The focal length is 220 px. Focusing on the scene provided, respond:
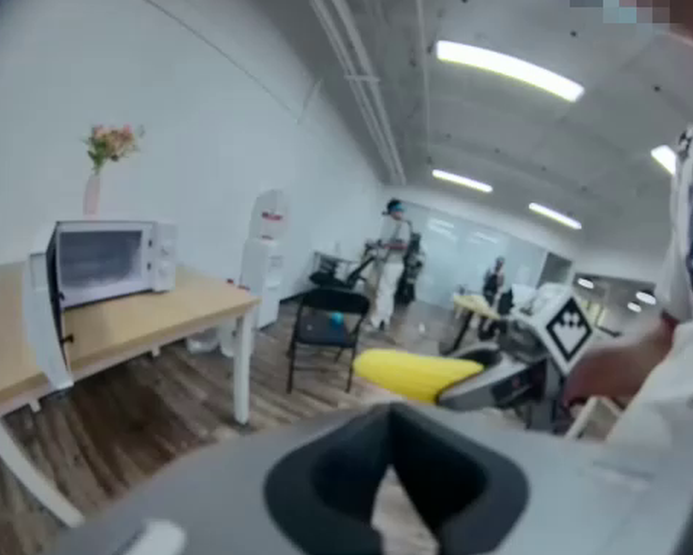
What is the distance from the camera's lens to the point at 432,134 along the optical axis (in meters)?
4.00

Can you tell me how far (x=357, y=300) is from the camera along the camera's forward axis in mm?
1370

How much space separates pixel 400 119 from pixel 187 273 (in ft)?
13.80

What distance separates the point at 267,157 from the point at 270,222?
627mm

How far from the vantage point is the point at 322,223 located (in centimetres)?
328.7

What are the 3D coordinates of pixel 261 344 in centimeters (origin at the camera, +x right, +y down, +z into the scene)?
(-76.7, 57.9, 187.4)

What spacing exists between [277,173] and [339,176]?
1.42 meters

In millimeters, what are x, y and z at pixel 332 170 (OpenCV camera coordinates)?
(-230, -1551, 3051)

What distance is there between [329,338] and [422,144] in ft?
16.41

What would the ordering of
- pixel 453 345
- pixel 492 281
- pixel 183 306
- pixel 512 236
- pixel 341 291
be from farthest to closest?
pixel 512 236 → pixel 492 281 → pixel 453 345 → pixel 341 291 → pixel 183 306

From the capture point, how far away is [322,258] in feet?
11.13

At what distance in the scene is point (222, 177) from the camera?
1582 mm

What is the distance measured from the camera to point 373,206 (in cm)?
526.1

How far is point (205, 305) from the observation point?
727 millimetres

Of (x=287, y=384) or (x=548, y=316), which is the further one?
(x=287, y=384)

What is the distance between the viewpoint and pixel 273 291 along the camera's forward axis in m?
2.18

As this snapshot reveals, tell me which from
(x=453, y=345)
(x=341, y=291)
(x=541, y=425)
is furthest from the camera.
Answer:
(x=453, y=345)

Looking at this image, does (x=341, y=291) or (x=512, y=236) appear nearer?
(x=341, y=291)

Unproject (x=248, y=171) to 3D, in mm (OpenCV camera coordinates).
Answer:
(-866, -918, 1794)

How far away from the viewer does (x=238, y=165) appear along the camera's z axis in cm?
168.1

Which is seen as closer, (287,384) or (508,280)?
(287,384)

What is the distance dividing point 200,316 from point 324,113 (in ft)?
9.07

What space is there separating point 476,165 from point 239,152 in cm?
513.0
